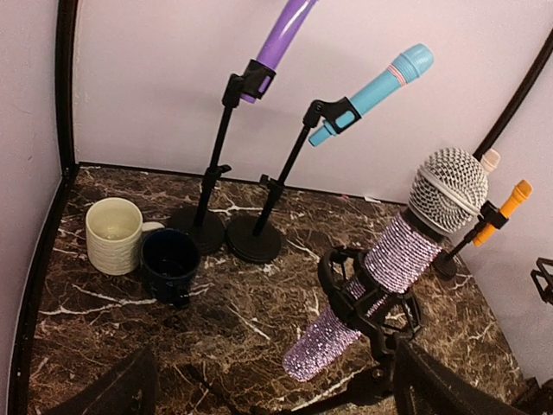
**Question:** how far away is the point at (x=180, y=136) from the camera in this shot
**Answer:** 615 millimeters

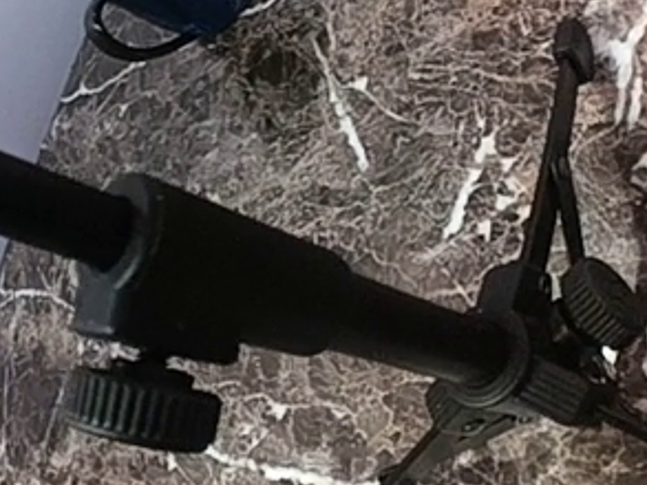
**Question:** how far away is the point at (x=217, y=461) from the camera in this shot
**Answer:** 310 millimeters

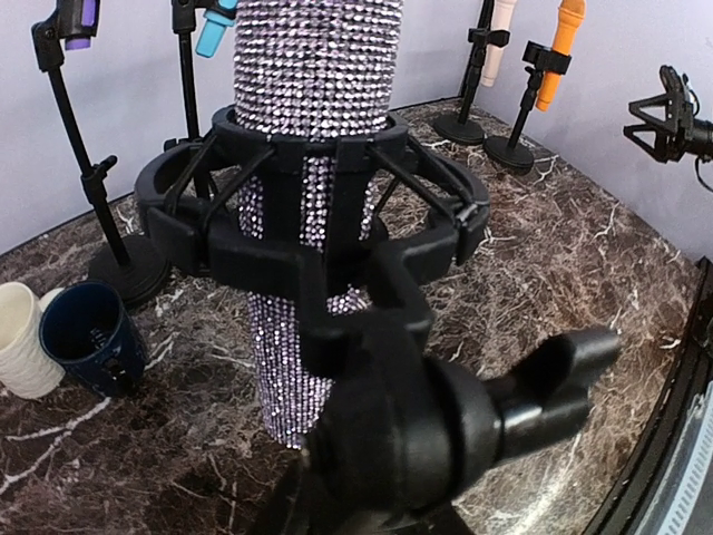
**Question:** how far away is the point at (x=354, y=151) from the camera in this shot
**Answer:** 90 millimeters

